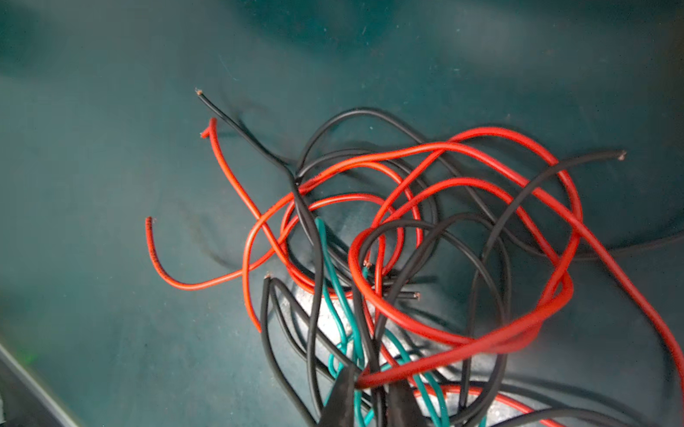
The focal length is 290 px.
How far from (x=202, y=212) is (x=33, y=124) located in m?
0.20

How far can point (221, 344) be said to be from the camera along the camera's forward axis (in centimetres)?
19.5

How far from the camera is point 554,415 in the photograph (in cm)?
11.4

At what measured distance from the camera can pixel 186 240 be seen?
0.21 metres

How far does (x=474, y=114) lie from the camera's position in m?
0.13

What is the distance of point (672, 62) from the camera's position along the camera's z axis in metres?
0.10

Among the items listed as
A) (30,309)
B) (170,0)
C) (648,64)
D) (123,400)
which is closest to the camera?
(648,64)

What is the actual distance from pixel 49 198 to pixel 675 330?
0.41 meters

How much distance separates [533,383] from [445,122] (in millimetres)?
117

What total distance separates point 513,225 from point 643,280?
0.05m

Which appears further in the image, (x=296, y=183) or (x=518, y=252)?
(x=296, y=183)

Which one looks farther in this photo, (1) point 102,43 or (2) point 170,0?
(1) point 102,43

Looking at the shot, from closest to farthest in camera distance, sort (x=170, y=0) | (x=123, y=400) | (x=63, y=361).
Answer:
(x=170, y=0) → (x=123, y=400) → (x=63, y=361)

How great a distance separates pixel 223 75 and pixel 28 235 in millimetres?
239

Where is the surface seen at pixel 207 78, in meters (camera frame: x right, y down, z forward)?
(-0.085, -0.082, 0.199)

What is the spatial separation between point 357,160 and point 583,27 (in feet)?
0.36

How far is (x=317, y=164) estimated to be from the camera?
0.16 m

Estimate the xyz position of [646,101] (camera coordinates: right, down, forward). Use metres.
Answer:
(0.120, -0.041, 0.104)

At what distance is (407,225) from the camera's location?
129mm

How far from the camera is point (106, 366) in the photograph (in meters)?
0.24

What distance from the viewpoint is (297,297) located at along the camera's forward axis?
0.17 meters

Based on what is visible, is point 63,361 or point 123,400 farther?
point 63,361

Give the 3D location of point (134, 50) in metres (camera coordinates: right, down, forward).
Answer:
(-0.147, -0.110, 0.228)
